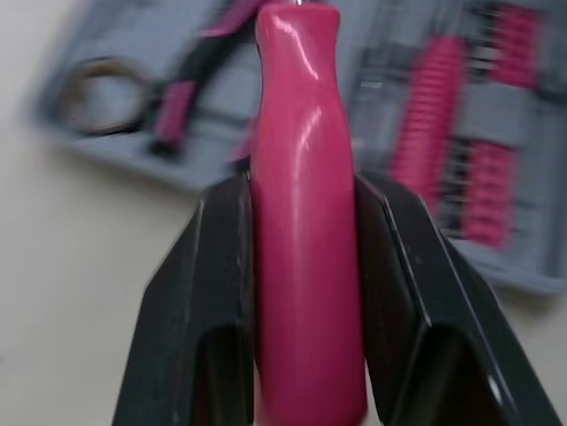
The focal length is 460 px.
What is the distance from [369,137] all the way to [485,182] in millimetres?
57

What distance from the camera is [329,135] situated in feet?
0.28

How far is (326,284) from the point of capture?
7.4cm

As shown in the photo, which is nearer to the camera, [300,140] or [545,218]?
[300,140]

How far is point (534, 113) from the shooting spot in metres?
0.22

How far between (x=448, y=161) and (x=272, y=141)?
15.2cm

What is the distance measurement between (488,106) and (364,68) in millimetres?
64

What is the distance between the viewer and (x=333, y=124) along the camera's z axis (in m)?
0.09

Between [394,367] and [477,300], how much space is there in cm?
1.4

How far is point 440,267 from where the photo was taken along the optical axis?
0.06 m

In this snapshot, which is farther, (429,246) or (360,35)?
(360,35)

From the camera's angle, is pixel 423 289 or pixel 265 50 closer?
pixel 423 289

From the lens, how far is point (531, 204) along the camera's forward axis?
205 millimetres

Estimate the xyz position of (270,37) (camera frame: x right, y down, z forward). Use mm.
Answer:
(-3, -38, 98)

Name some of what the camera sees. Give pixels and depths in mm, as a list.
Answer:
- pink screwdriver [307, 222]: 78 mm

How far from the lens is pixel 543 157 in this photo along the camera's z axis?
21.2cm

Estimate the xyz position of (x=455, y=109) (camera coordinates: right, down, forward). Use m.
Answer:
(0.085, -0.051, 0.223)

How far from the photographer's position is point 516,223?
0.20m
